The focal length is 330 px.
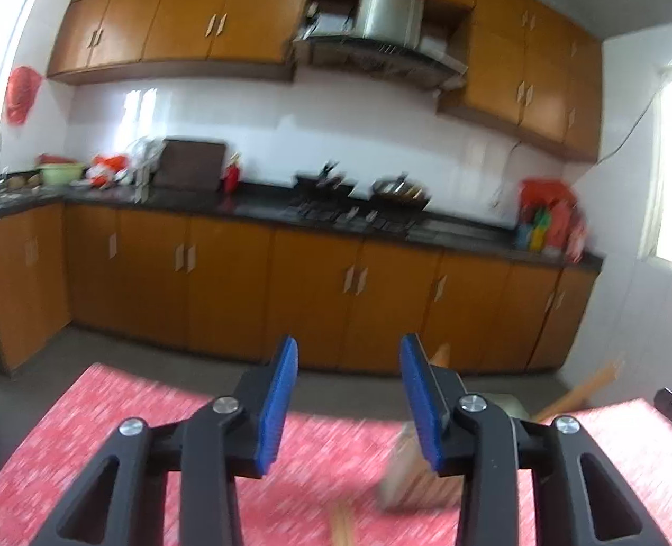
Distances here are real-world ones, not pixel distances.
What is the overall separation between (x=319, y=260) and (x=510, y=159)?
149.8 cm

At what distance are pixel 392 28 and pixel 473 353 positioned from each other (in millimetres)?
1771

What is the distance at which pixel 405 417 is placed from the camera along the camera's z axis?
1.341 m

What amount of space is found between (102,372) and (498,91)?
1.941 m

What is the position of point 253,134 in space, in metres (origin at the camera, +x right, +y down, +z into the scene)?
(-0.476, -0.788, 1.698)

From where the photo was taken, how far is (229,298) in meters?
1.389

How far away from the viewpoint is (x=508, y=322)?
5.128ft

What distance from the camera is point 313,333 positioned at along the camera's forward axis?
1478 mm

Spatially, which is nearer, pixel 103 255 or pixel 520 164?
pixel 103 255

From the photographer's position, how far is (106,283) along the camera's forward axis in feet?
4.320

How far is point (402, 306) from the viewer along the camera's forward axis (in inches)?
57.97

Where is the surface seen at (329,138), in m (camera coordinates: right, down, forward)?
(-0.042, -0.762, 1.744)

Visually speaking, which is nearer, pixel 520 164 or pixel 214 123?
pixel 214 123

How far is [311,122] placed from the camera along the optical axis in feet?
5.603

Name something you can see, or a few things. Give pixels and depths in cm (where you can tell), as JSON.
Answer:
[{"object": "utensil holder", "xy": [412, 488], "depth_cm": 27.8}, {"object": "red tablecloth", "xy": [60, 448]}]

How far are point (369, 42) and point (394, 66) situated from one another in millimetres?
243

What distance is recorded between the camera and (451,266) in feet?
4.701

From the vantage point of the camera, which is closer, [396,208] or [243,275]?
[243,275]
